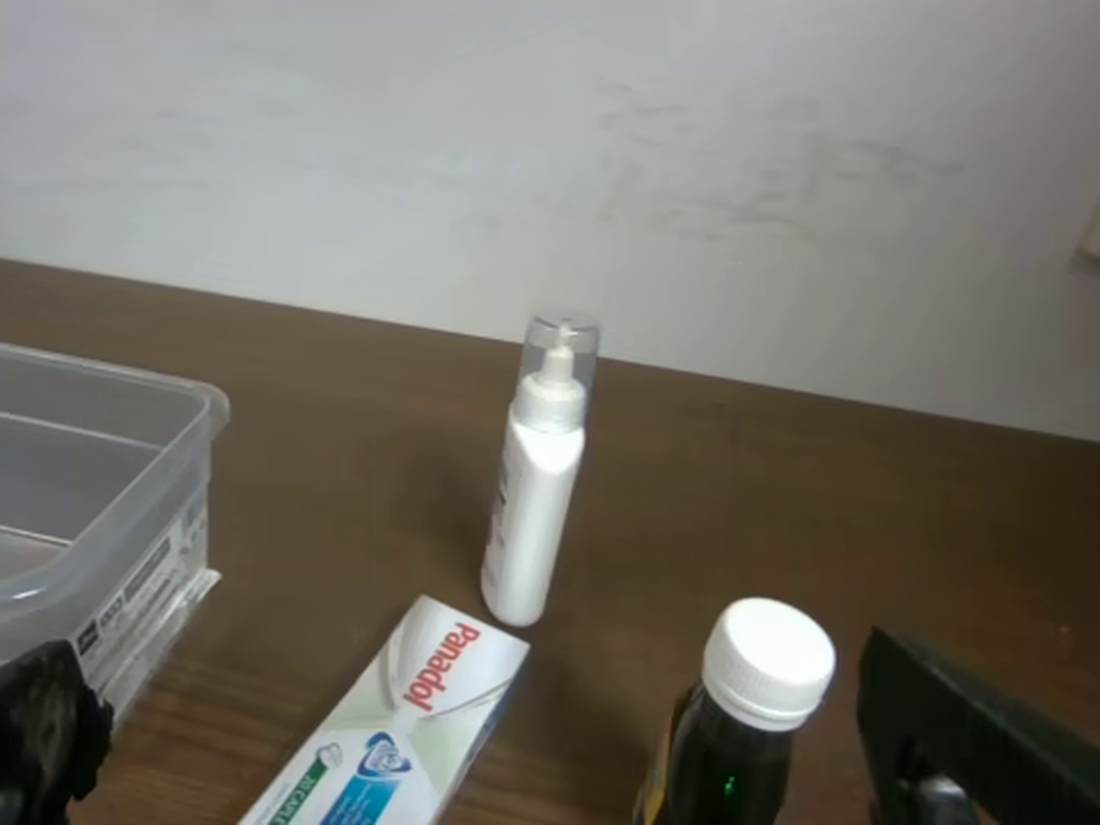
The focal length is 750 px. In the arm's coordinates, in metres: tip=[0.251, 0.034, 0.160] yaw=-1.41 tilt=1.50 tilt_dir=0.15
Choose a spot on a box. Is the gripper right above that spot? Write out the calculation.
Box: pixel (374, 771)
Spot straight below the gripper: below the picture
Gap right in the picture ≈ -0.008 m
Gap up in the picture ≈ 0.090 m
Picture right, in the arm's axes = (cos(yaw), sin(yaw)) = (cos(-1.41), sin(-1.41)) = (0.160, -0.987)
Picture up, in the arm's axes = (-sin(yaw), cos(yaw)) = (0.987, 0.160)
Move = gap right * picture right + gap up * picture up = -0.008 * (0.160, -0.987) + 0.090 * (0.987, 0.160) = (0.088, 0.022) m
Goal = tip + move = (0.251, 0.034) + (0.088, 0.022) = (0.339, 0.056) m
Length of the move = sqrt(0.088^2 + 0.022^2) = 0.091 m
Lined up (within 0.02 m)? 0.091 >= 0.02, so no
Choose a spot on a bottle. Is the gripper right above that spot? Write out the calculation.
Bottle: pixel (720, 764)
Spot straight below the gripper: below the picture
Gap right in the picture ≈ 0.085 m
Gap up in the picture ≈ 0.061 m
Picture right, in the arm's axes = (cos(yaw), sin(yaw)) = (cos(-1.41), sin(-1.41)) = (0.160, -0.987)
Picture up, in the arm's axes = (-sin(yaw), cos(yaw)) = (0.987, 0.160)
Move = gap right * picture right + gap up * picture up = 0.085 * (0.160, -0.987) + 0.061 * (0.987, 0.160) = (0.074, -0.074) m
Goal = tip + move = (0.251, 0.034) + (0.074, -0.074) = (0.325, -0.040) m
Length of the move = sqrt(0.074^2 + (-0.074)^2) = 0.105 m
Lined up (within 0.02 m)? 0.105 >= 0.02, so no
